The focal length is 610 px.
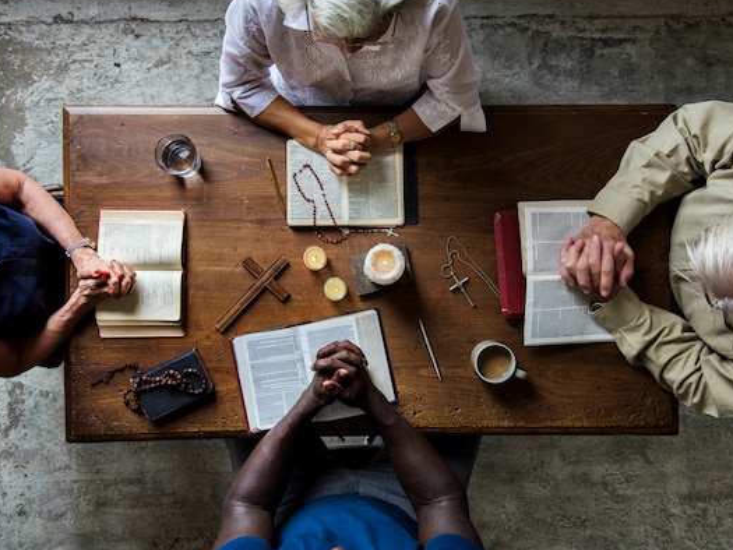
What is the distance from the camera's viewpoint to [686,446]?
2531mm

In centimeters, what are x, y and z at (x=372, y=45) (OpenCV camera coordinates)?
(1, -57, 154)

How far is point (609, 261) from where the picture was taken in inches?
62.9

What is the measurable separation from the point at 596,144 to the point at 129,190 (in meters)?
1.34

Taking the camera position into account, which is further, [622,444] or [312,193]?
[622,444]

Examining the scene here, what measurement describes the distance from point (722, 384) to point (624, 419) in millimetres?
264

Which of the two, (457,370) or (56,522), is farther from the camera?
(56,522)

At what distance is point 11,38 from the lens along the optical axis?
2.60 m

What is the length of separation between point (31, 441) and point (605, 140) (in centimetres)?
247

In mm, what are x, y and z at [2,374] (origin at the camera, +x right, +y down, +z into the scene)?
(-1023, 280, 1759)

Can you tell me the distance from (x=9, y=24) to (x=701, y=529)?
3.56 m

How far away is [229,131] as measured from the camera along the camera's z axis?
176 centimetres

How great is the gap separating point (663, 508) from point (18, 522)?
105 inches

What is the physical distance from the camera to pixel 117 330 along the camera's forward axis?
1712 mm

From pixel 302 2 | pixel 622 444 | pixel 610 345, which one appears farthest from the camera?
pixel 622 444

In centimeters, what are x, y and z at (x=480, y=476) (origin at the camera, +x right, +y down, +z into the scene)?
(47, 83, 254)

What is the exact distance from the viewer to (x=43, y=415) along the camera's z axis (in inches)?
101

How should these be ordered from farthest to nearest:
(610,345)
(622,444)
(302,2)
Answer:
1. (622,444)
2. (610,345)
3. (302,2)

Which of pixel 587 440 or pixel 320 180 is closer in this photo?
pixel 320 180

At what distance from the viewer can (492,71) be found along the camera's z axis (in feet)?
8.48

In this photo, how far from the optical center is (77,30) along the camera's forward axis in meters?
2.59

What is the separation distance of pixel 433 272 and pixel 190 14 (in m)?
1.68

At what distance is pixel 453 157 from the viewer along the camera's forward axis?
176 centimetres
